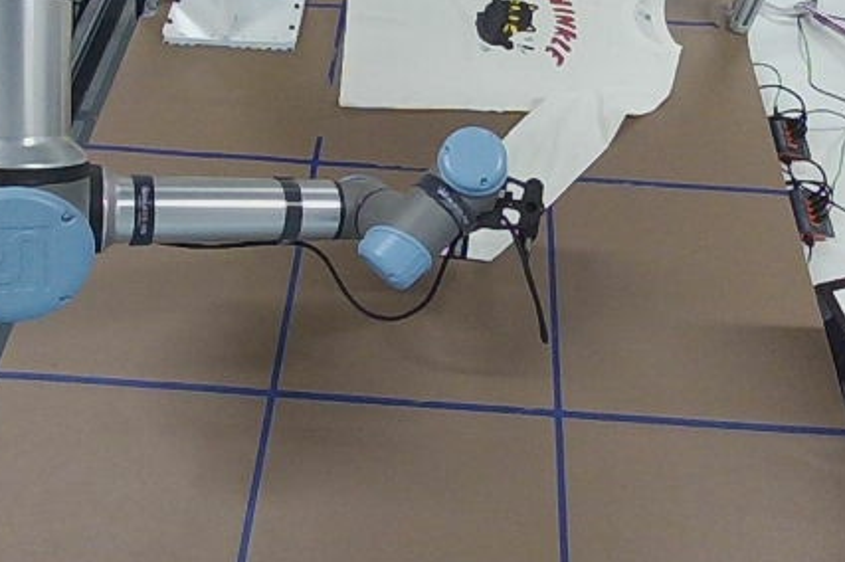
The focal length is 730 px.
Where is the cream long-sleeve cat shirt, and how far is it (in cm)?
(563, 26), 145.1 cm
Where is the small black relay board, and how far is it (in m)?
(790, 133), 1.384 m
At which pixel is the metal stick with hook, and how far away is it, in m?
(810, 8), 1.630 m
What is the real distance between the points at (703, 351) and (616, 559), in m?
0.322
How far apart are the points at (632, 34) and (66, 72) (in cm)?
111.8
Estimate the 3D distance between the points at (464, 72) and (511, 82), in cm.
9.1
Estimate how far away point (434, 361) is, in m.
1.051
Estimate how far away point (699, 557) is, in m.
0.907
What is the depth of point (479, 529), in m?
0.925
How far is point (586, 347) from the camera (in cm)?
106.4
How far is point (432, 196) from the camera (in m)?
0.800
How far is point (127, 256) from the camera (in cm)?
115.2
